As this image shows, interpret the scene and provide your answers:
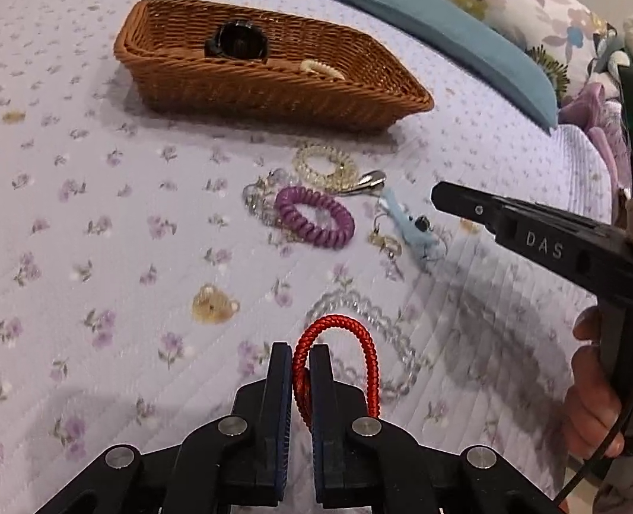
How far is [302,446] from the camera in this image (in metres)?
0.139

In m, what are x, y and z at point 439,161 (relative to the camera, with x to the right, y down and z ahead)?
(0.133, -0.102, 0.369)

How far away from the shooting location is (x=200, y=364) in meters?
0.151

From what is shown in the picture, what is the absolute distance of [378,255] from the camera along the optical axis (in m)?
0.239

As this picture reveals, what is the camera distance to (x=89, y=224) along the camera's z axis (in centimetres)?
17.3

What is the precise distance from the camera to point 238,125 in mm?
289

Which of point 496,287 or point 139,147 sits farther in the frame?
point 496,287

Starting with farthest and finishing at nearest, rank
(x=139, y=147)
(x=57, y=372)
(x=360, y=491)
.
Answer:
(x=139, y=147)
(x=57, y=372)
(x=360, y=491)

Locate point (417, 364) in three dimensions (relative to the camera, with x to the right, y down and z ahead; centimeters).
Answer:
(5.6, 5.9, 19.0)

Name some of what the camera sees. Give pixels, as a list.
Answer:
- red cord bracelet (341, 345)

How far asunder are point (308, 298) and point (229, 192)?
9.0 cm

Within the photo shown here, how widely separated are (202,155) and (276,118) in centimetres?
9.8

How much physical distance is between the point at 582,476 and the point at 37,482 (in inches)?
11.54

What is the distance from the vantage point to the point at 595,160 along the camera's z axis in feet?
1.753

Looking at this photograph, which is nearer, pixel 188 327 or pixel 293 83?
pixel 188 327

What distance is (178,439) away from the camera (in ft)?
0.413

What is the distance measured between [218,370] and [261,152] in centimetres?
18.1

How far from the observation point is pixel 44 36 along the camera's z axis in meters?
0.288
